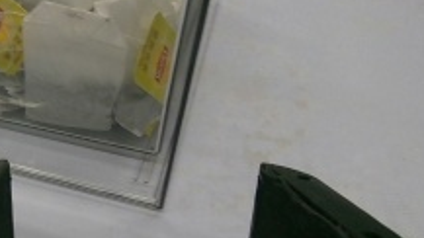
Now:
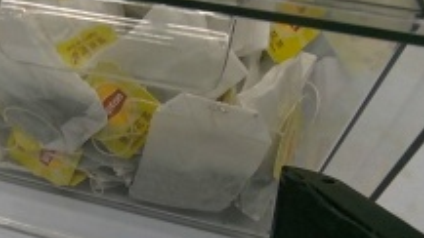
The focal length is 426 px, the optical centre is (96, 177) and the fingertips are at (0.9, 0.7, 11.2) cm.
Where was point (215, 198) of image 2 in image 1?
[94, 111]
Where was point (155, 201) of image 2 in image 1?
[48, 121]
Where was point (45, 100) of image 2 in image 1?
out of view
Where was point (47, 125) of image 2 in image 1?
out of view
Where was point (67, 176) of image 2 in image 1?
out of view
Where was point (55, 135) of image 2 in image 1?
out of view
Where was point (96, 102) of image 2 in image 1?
out of view
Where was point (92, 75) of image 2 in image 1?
out of view
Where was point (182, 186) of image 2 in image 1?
[64, 100]
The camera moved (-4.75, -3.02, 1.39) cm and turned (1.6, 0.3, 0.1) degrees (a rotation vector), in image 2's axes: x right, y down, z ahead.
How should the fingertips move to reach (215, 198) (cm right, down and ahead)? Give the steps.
Same point in image 1: (94, 111)
Lens distortion: small
Without the rotation = (94, 111) rotated by (-1.6, -0.3, -0.1) degrees = (92, 123)
Disparity in x = 92 − 215 = -123 px
Pixels from centre = 92 − 96 = -4 px
Depth = (focal length × move right − pixels from centre × move ahead) ÷ disparity = (426 × (-4.75) − (-4) × 1.39) ÷ (-123) = (-2023.5 − (-5.56)) ÷ (-123) = -2017.94 ÷ (-123) = 16.4 cm
Right of the camera = (x − centre x) × depth ÷ focal length = (215 − 96) × 16.4 ÷ 426 = 4.6 cm
Down from the camera = (y − centre y) × depth ÷ focal length = (198 − 177) × 16.4 ÷ 426 = 0.8 cm
Offset = (right, down, depth) − fingertips = (4.6, 0.8, 16.4) − (0.9, 0.7, 11.2) = (3.7, 0.1, 5.2) cm
Between the fingers? no
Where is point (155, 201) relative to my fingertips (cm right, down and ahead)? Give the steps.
Same point in image 1: (48, 121)
Lens distortion: small
Without the rotation = (48, 121) rotated by (-1.6, -0.3, -0.1) degrees = (46, 133)
Disparity in x = 46 − 155 = -109 px
Pixels from centre = 46 − 96 = -50 px
Depth = (focal length × move right − pixels from centre × move ahead) ÷ disparity = (426 × (-4.75) − (-50) × 1.39) ÷ (-109) = (-2023.5 − (-69.5)) ÷ (-109) = -1954 ÷ (-109) = 17.9 cm
Right of the camera = (x − centre x) × depth ÷ focal length = (155 − 96) × 17.9 ÷ 426 = 2.5 cm
Down from the camera = (y − centre y) × depth ÷ focal length = (201 − 177) × 17.9 ÷ 426 = 1.0 cm
Offset = (right, down, depth) − fingertips = (2.5, 1.0, 17.9) − (0.9, 0.7, 11.2) = (1.6, 0.3, 6.7) cm
Between the fingers? no
